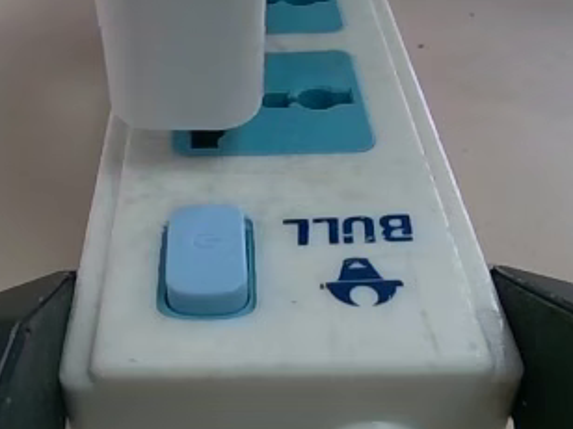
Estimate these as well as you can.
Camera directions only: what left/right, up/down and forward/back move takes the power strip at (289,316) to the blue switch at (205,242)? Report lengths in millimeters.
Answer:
left: 11 mm / up: 10 mm / forward: 6 mm
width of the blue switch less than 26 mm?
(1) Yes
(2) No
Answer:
(1) Yes
